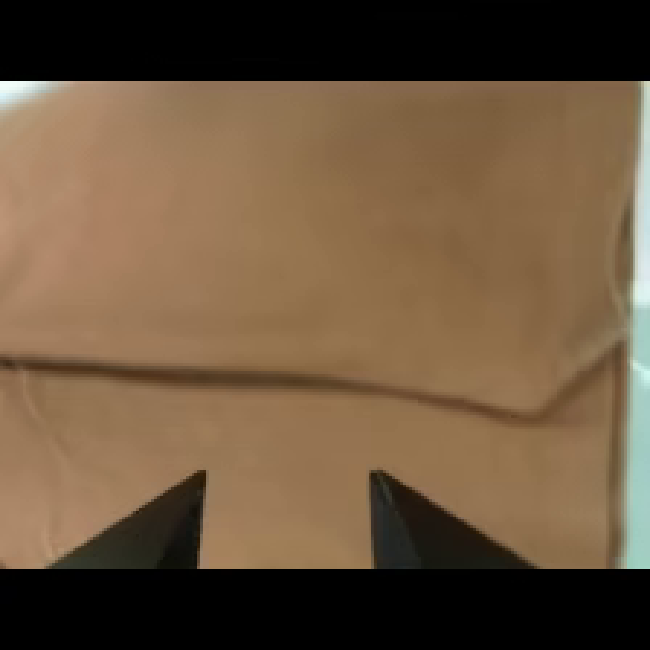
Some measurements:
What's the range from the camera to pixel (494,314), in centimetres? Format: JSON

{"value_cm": 22.4}

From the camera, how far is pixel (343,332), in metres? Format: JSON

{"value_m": 0.265}

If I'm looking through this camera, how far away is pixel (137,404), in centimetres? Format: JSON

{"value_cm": 35.4}

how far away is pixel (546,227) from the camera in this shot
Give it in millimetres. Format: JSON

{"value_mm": 207}

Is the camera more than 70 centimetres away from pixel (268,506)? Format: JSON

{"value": false}

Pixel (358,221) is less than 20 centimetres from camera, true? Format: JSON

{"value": false}

